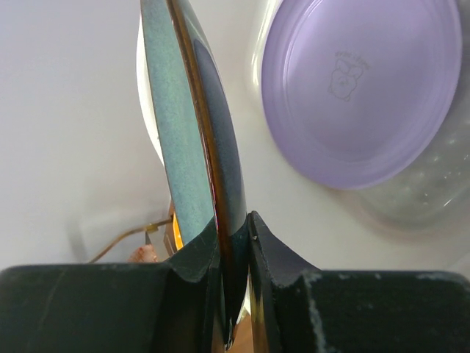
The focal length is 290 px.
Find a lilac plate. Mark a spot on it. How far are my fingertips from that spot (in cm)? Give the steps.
Where the fingertips would meet: pixel (238, 216), depth ≈ 14.9 cm
Lilac plate: pixel (360, 73), depth ≈ 25.4 cm
Forward = object depth - fingertip depth = 25.4 - 14.9 = 10.5 cm
Right of the fingertips ≈ 10.7 cm
Down from the fingertips ≈ -11.3 cm
Total distance = √(forward² + right² + down²) = √(10.5² + 10.7² + (-11.3)²) = 18.8 cm
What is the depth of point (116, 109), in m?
0.51
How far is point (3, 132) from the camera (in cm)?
44.4
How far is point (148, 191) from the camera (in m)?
0.73
